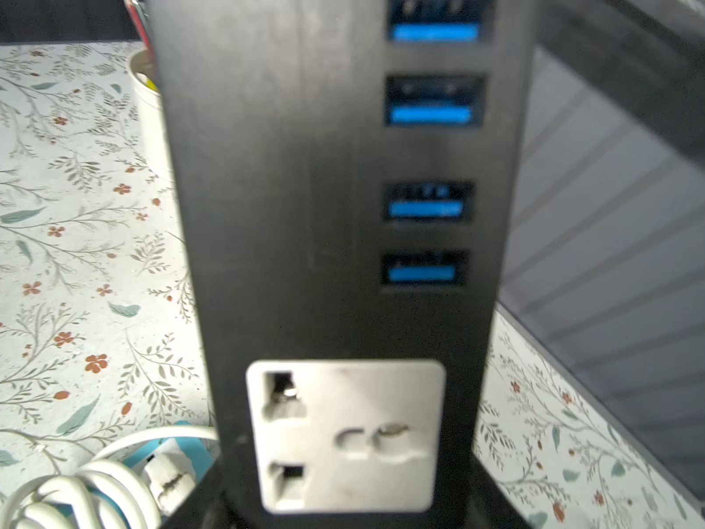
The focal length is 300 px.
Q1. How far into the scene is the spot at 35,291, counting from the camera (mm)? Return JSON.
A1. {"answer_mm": 274}

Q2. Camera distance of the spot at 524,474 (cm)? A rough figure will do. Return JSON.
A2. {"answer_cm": 35}

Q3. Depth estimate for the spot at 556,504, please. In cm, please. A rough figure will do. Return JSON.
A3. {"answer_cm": 35}

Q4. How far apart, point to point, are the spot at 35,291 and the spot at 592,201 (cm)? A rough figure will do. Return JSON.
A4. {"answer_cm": 61}

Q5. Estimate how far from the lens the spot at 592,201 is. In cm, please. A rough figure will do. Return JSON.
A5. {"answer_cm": 37}

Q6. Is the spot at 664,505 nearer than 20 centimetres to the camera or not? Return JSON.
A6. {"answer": false}

